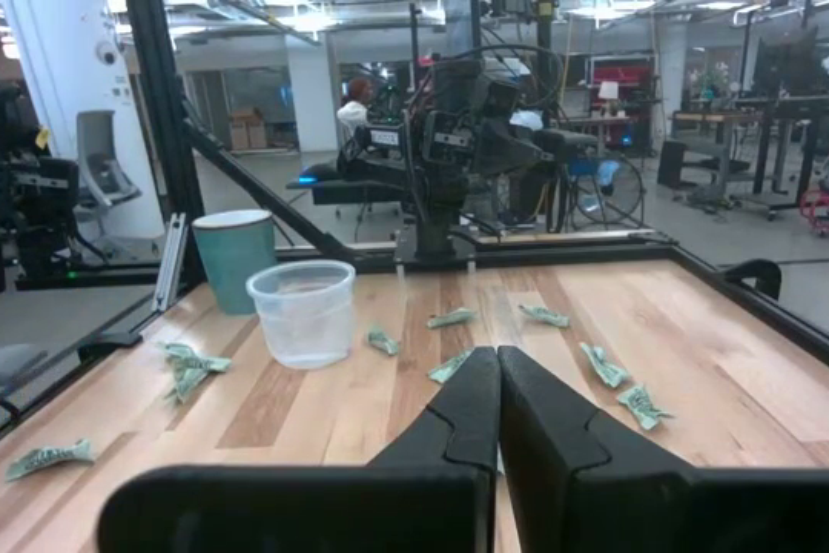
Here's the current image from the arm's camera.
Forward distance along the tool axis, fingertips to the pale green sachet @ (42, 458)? Approximately 20.0 cm.
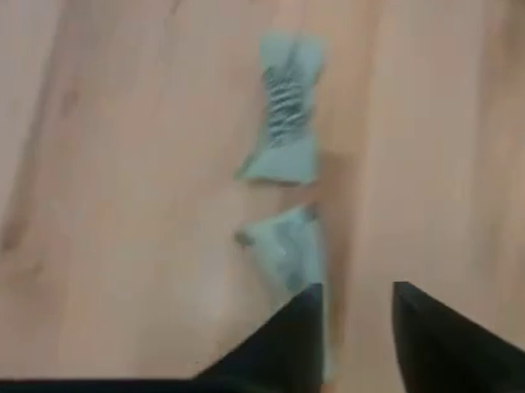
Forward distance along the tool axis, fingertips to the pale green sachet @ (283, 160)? Approximately 5.6 cm.
